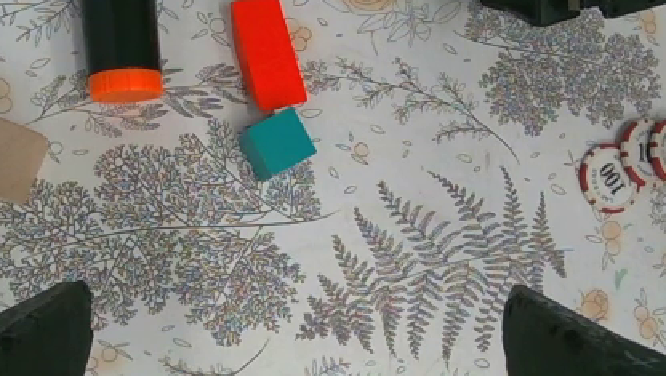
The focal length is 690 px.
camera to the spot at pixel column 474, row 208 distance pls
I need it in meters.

roughly 0.373 m

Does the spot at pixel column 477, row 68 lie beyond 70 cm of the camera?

no

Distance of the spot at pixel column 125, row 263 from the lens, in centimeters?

roughly 31.4 cm

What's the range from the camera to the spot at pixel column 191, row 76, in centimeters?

roughly 33.2 cm

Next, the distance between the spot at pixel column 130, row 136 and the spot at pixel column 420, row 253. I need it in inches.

roughly 6.2 in

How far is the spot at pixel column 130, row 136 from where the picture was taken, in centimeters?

roughly 32.0 cm

